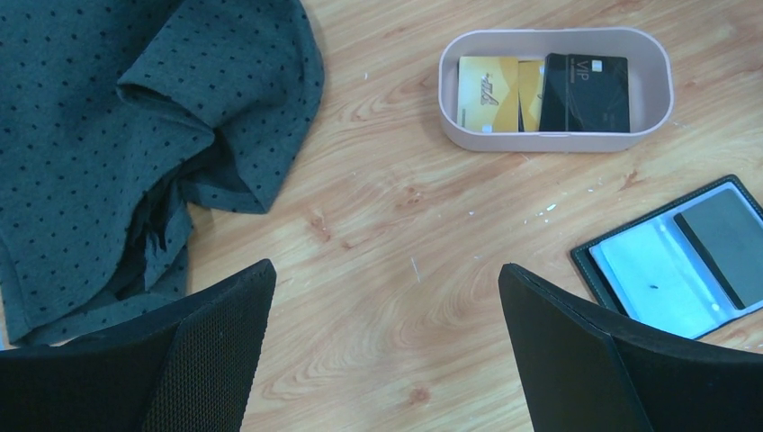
Input: Does a tool sliding straight from the grey credit card located at (722, 229) to the black card located at (584, 107) move toward the image's right edge?
Output: no
Input: Which vertical edge of the frame is not the closest one to the black card located at (584, 107), right or left?
Output: left
Input: If a marble started at the card holder located at (647, 270) and rolled straight toward the right edge of the photo, would it cross the photo's centre line?
Output: no
Input: Would pushing the grey credit card located at (722, 229) toward the gripper mean moving it leftward in the camera's view?
Output: yes
